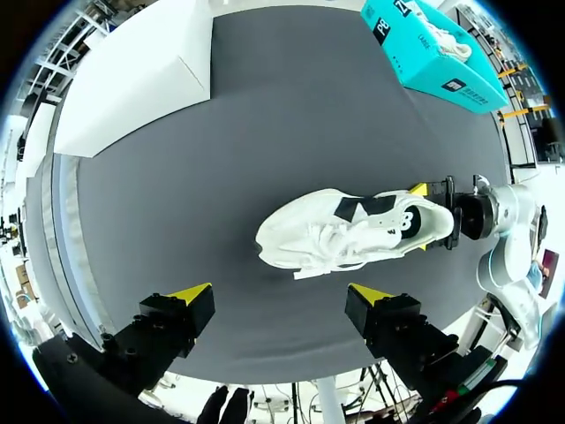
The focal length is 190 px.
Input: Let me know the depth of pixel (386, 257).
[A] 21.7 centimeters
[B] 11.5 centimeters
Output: [A]
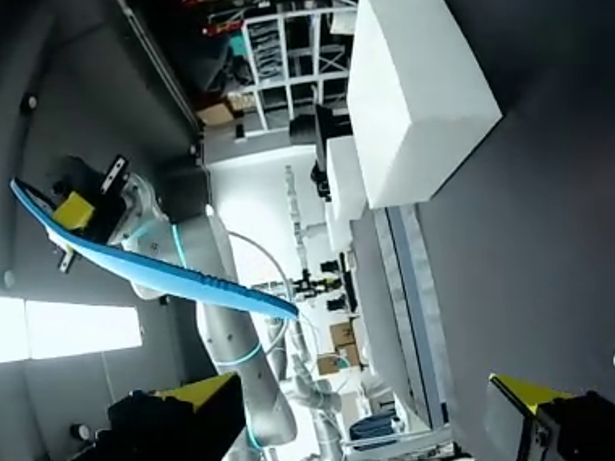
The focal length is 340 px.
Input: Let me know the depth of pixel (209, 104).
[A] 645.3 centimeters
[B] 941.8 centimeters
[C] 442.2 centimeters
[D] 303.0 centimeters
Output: [C]
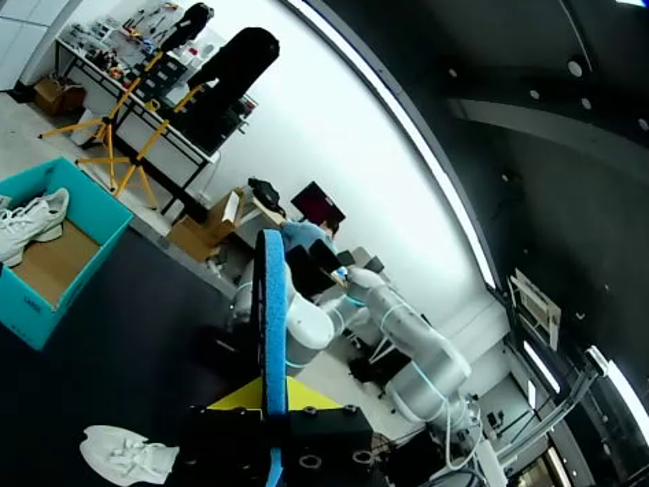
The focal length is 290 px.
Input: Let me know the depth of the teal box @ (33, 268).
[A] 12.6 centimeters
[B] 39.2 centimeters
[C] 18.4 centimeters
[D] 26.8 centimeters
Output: [B]
